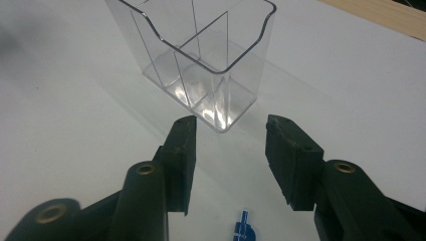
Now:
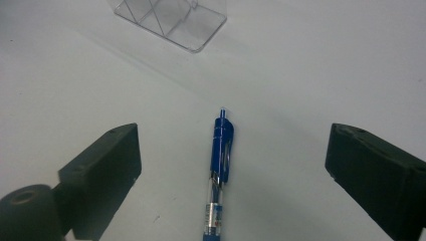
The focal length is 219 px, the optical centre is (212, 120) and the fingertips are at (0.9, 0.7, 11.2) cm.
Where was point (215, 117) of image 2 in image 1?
[236, 219]
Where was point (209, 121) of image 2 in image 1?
[229, 219]
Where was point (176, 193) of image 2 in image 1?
out of view
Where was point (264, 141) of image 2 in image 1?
out of view
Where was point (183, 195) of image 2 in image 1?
out of view
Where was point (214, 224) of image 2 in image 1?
out of view
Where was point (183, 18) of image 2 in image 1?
[212, 91]
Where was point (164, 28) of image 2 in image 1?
[191, 99]
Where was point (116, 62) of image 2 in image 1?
[136, 130]
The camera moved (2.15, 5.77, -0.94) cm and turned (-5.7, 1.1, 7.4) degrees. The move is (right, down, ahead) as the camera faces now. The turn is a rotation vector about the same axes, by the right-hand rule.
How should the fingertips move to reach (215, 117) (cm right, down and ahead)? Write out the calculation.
Match in image 1: (236, 219)
Lens distortion: small
With the camera's turn undone = (236, 219) rotated by (5.7, -1.1, -7.4) degrees = (242, 190)
Parallax in y = 190 - 117 = 73 px
Pixels from centre = 190 - 120 = 70 px
Depth = (focal length × move down - pixels from centre × move ahead) / parallax = (219 × 5.77 - 70 × (-0.94)) / 73 = (1263.63 - (-65.8)) / 73 = 1329.43 / 73 = 18.2 cm
Right of the camera = (x - centre x) × depth / focal length = (215 - 212) × 18.2 / 219 = 0.2 cm
Down from the camera = (y - centre y) × depth / focal length = (117 - 120) × 18.2 / 219 = -0.2 cm
Offset = (right, down, depth) - fingertips = (0.2, -0.2, 18.2) - (0.9, 0.7, 11.2) = (-0.7, -0.9, 7.0) cm
Between the fingers? no
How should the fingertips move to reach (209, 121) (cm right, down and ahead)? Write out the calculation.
Match in image 1: (229, 219)
Lens distortion: small
With the camera's turn undone = (229, 219) rotated by (5.7, -1.1, -7.4) degrees = (235, 191)
Parallax in y = 191 - 121 = 70 px
Pixels from centre = 191 - 120 = 71 px
Depth = (focal length × move down - pixels from centre × move ahead) / parallax = (219 × 5.77 - 71 × (-0.94)) / 70 = (1263.63 - (-66.74)) / 70 = 1330.37 / 70 = 19.0 cm
Right of the camera = (x - centre x) × depth / focal length = (209 - 212) × 19.0 / 219 = -0.3 cm
Down from the camera = (y - centre y) × depth / focal length = (121 - 120) × 19.0 / 219 = 0.1 cm
Offset = (right, down, depth) - fingertips = (-0.3, 0.1, 19.0) - (0.9, 0.7, 11.2) = (-1.2, -0.6, 7.8) cm
Between the fingers? no
